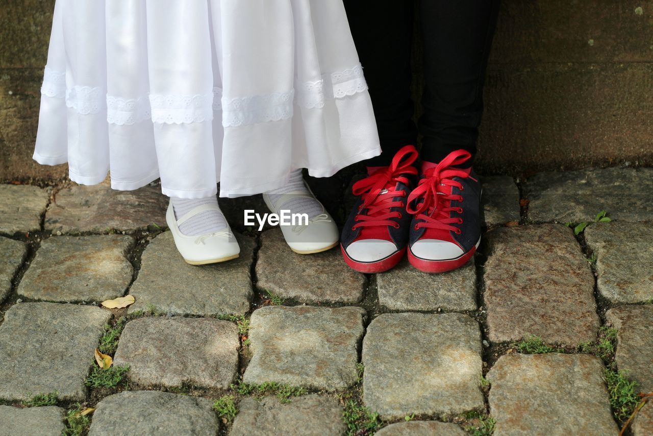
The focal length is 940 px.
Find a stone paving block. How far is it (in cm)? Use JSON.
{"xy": [180, 351], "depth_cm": 119.3}
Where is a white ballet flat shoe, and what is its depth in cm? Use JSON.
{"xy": [309, 232], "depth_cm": 135.4}
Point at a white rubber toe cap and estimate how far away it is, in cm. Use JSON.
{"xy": [436, 249], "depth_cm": 127.7}
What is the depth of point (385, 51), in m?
1.314
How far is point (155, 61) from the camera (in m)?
1.170
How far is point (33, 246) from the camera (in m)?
1.411
